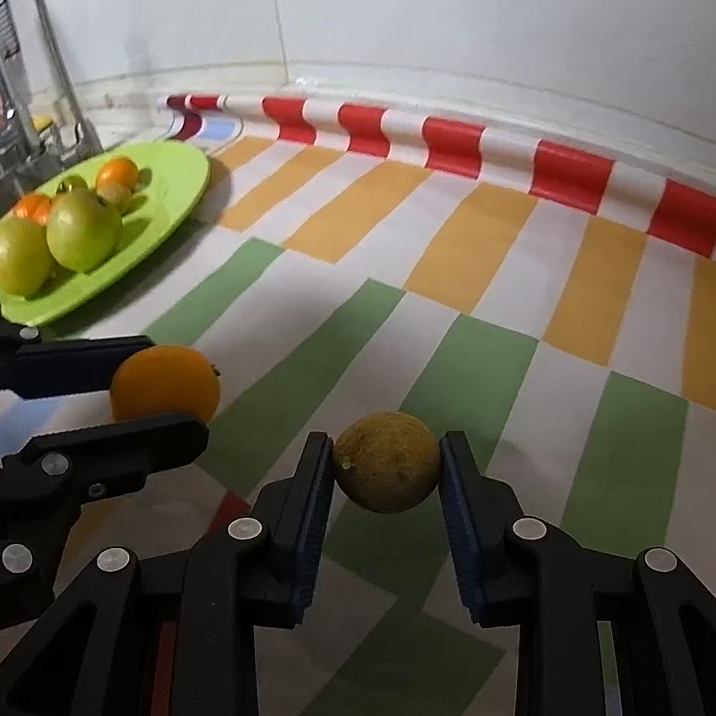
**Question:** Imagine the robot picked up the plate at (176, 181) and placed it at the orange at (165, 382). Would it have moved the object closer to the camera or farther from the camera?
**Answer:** closer

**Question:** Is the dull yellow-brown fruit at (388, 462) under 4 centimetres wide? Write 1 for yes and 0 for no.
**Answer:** 1

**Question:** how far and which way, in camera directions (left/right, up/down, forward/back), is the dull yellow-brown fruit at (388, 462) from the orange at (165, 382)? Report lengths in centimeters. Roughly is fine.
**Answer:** 6 centimetres right; 2 centimetres down; 1 centimetre back

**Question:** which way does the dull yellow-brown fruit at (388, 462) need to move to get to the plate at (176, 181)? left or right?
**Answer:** left

